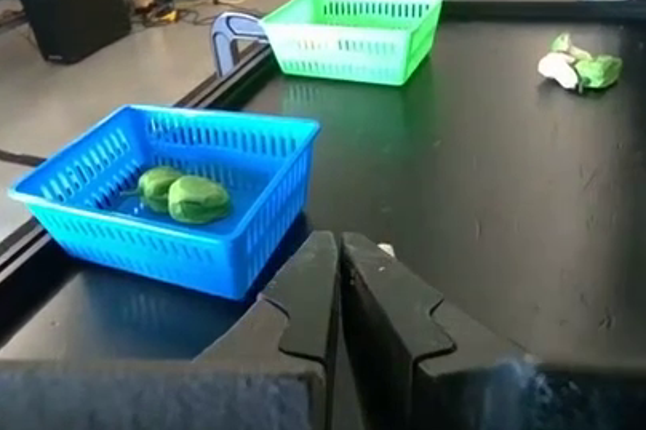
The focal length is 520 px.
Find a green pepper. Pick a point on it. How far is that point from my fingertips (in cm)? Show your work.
Where the fingertips would meet: at (342, 259), depth: about 11.0 cm
Green pepper: at (200, 199), depth: about 32.2 cm
Forward = object depth - fingertip depth = 32.2 - 11.0 = 21.2 cm
Right of the fingertips: about -6.8 cm
Down from the fingertips: about 0.0 cm
Straight-line distance = sqrt(forward^2 + right^2 + down^2) = sqrt(21.2^2 + (-6.8)^2 + 0.0^2) = 22.3 cm
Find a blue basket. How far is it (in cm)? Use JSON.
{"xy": [243, 149], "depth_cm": 34.2}
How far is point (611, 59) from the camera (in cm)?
42.2
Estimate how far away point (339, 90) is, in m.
0.476
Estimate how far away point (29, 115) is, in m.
2.737
